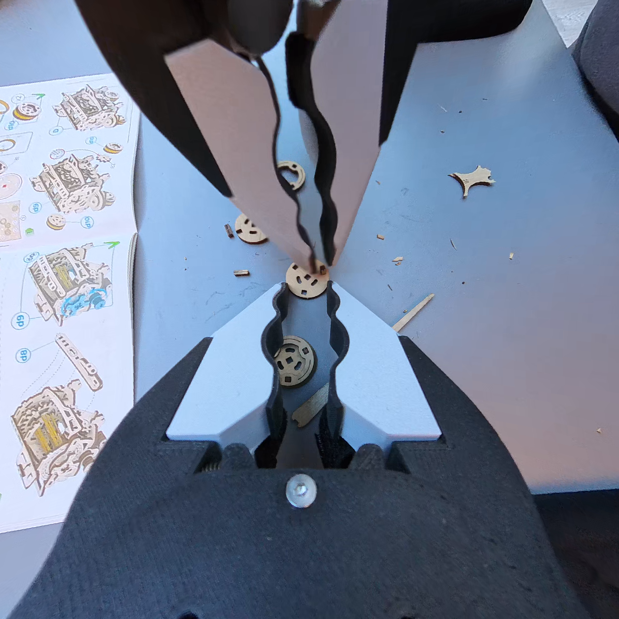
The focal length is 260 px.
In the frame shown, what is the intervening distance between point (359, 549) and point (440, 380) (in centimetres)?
5.0

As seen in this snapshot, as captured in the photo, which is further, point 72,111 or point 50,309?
point 72,111

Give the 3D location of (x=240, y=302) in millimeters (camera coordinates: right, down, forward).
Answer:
(-41, -4, 153)

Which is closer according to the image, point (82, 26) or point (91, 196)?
point (91, 196)

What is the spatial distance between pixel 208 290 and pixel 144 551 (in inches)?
5.04

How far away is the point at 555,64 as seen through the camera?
20.3cm

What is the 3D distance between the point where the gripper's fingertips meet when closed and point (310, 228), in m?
0.040

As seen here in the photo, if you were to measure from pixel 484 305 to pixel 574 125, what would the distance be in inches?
6.31

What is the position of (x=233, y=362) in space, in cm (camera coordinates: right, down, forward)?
(-2.5, 1.7, 8.4)

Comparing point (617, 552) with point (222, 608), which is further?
point (617, 552)

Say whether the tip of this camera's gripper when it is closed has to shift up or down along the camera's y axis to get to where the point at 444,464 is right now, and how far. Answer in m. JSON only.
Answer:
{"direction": "down", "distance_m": 0.049}

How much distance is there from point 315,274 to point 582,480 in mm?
167

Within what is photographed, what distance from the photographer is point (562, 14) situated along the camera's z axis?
22.4 cm

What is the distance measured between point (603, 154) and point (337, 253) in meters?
0.204

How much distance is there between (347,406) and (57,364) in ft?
0.543

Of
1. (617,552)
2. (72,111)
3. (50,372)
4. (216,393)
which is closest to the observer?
(216,393)

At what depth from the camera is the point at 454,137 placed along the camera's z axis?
185mm

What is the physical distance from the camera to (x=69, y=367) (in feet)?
0.467

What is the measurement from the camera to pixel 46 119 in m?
0.195

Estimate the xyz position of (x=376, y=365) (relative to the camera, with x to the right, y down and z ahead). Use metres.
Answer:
(0.021, 0.018, 0.083)

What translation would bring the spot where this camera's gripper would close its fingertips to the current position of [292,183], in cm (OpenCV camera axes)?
(-1.0, -6.9, 2.0)

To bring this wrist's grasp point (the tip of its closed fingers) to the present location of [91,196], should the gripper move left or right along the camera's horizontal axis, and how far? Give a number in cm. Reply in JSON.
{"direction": "left", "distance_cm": 14.3}

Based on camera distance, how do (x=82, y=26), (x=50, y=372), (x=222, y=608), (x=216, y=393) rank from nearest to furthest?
(x=222, y=608)
(x=216, y=393)
(x=50, y=372)
(x=82, y=26)

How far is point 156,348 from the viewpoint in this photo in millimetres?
146

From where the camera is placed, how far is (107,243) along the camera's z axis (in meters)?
0.162

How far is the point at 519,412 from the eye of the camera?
0.438 ft

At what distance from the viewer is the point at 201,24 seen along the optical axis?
6.8 centimetres
